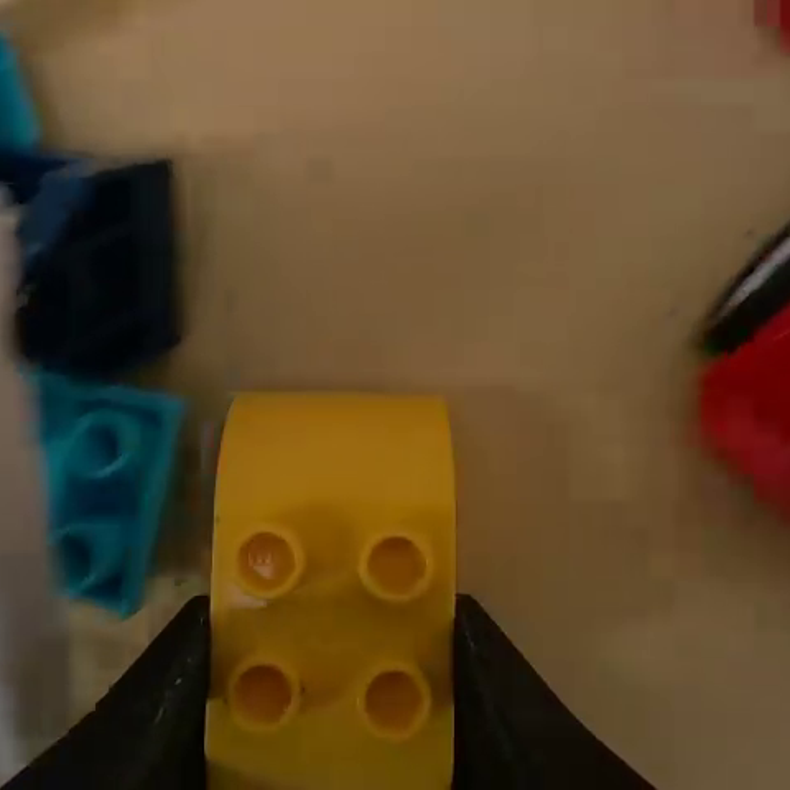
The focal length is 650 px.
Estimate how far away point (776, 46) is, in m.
0.098
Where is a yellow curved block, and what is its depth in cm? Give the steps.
Pixel: (333, 575)
Edge pixels: (210, 589), (452, 594)
Span in pixels = √((452 - 210)² + (594 - 589)²) = 242 px
Physical span ≈ 3.2 cm
Depth = focal length × physical span / span in pixels = 650 × 3.2 / 242 = 8.6 cm
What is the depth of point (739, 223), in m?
0.097
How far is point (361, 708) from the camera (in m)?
0.081
